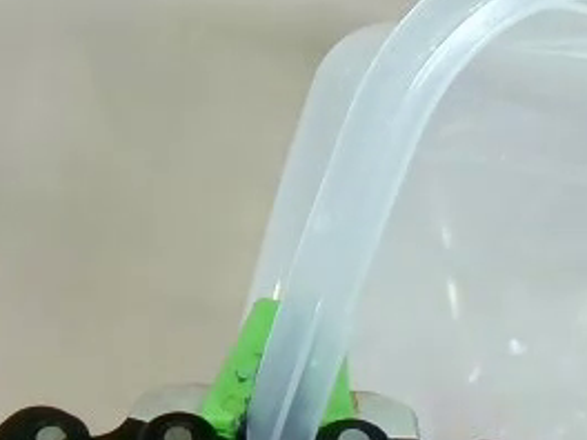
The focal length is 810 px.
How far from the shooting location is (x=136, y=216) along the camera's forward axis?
35.8cm

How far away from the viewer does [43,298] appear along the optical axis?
0.35 meters

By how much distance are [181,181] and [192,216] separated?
17 millimetres

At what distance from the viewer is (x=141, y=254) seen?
0.36 metres

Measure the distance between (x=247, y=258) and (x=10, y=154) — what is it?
0.12 m

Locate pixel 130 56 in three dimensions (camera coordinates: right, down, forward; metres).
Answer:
(-0.072, -0.072, 0.345)

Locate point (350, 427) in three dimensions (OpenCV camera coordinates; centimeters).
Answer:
(0.8, 3.0, 11.4)

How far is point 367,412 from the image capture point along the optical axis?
126 mm

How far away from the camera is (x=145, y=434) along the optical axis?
0.11 metres

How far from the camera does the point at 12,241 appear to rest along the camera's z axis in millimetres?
345

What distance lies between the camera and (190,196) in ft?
1.19

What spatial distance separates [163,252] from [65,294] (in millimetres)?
49

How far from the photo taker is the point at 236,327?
1.240 feet

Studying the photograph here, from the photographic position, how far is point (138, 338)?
367 mm

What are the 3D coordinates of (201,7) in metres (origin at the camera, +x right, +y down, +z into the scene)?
(-0.041, -0.095, 0.350)

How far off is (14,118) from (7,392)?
0.13 metres
